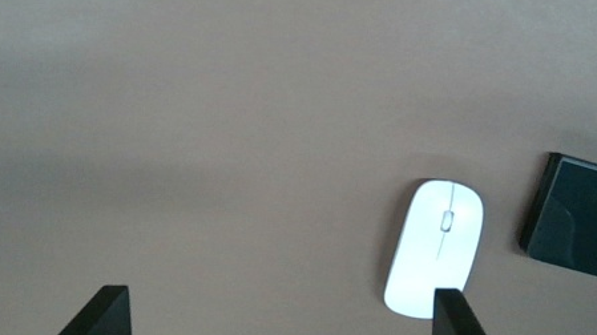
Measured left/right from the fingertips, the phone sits 8.5 inches to the right.
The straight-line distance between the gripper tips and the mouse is 9.3 inches.
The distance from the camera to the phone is 15.4 inches.
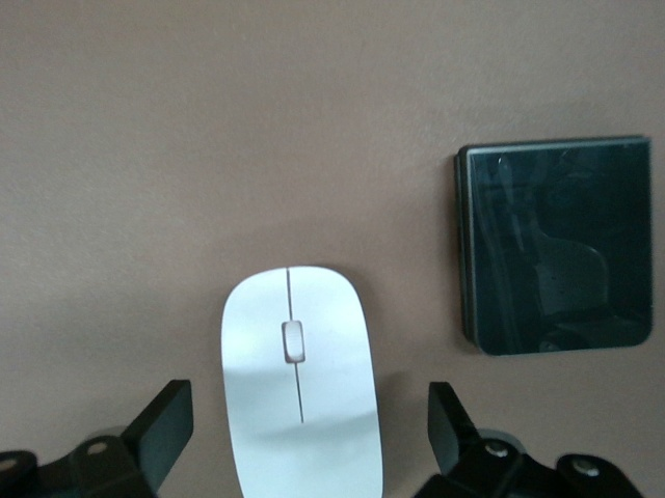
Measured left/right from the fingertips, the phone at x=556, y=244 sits 3.8 inches to the right.
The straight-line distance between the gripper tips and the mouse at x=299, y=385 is 0.9 inches.
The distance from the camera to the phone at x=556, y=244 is 6.1 inches.
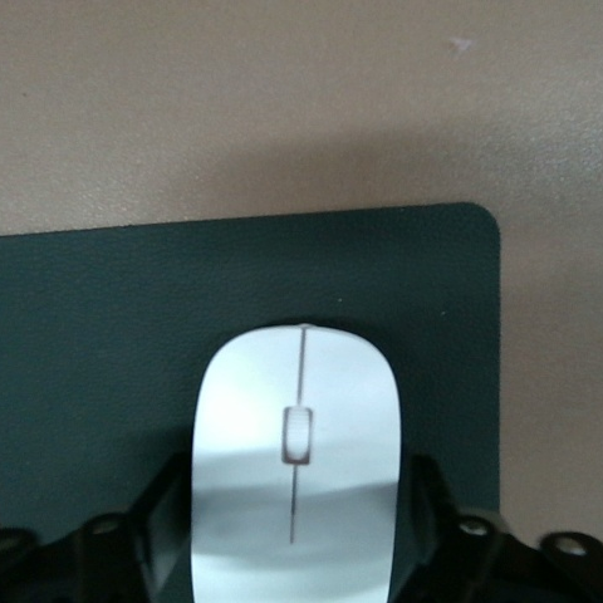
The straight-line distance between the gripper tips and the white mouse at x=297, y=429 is 1.7 inches.
